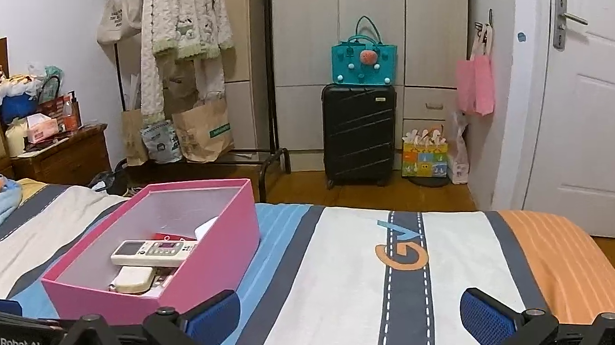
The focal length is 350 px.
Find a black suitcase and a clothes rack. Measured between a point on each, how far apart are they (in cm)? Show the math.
Black suitcase: pixel (359, 116), depth ≈ 162.0 cm
Clothes rack: pixel (274, 151), depth ≈ 173.3 cm
Difference across the image ≈ 45.8 cm
Depth difference = 173.3 - 162.0 = 11.3 cm
Distance = √(difference across the image² + depth difference²) = √(45.8² + 11.3²) = 47.2 cm
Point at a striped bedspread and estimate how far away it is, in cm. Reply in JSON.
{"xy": [351, 297], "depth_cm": 42.6}
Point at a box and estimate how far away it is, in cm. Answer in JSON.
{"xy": [177, 208], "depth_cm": 54.2}
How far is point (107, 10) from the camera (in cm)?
132.1
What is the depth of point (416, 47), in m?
1.648
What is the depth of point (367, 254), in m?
0.511
